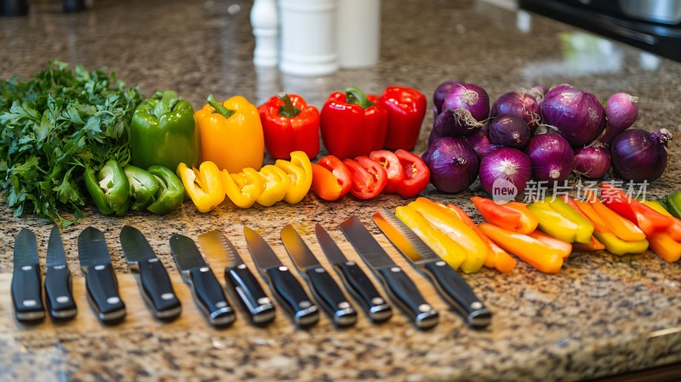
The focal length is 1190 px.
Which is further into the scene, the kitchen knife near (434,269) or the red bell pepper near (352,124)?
red bell pepper
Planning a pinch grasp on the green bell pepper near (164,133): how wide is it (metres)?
0.08
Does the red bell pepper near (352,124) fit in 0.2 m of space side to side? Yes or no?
Yes
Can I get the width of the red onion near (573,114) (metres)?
0.08
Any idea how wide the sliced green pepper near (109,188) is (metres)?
0.05
